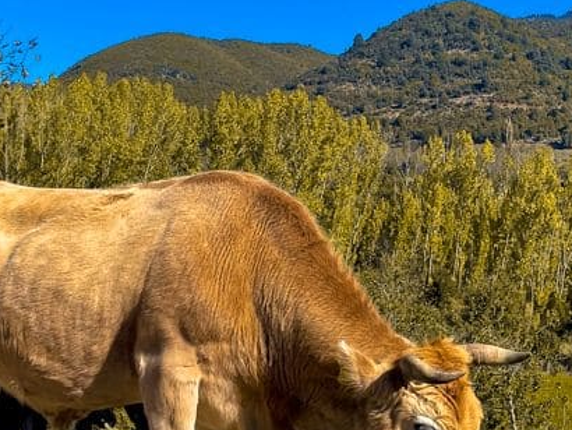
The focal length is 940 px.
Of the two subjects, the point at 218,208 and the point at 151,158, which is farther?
the point at 151,158

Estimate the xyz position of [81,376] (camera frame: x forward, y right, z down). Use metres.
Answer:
(6.30, -1.32, 1.04)

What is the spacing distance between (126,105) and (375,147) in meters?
21.1

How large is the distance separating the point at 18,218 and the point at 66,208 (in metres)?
0.36

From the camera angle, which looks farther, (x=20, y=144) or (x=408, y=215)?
(x=408, y=215)

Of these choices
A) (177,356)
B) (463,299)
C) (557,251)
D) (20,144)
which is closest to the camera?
(177,356)

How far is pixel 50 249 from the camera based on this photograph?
6.49m

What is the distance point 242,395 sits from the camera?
6.13 meters

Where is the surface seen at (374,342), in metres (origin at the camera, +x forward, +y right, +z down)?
(5.95, 0.57, 0.80)

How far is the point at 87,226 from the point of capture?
21.5ft

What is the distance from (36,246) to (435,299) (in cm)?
3243

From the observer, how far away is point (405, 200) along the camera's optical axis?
68.8m

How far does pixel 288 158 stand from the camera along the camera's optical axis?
66.8m

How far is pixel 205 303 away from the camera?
602cm

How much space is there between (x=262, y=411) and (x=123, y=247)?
1.41 m

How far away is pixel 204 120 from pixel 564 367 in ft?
110

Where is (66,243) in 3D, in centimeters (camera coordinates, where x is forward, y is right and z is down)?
(649, -147, 19)

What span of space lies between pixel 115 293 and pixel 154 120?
60726 millimetres

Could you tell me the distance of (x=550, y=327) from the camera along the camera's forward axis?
58931 mm

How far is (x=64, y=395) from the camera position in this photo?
6.39m

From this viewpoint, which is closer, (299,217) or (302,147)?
(299,217)

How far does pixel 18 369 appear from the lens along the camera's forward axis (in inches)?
255

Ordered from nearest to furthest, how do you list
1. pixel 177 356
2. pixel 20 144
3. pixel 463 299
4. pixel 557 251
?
pixel 177 356 < pixel 463 299 < pixel 20 144 < pixel 557 251
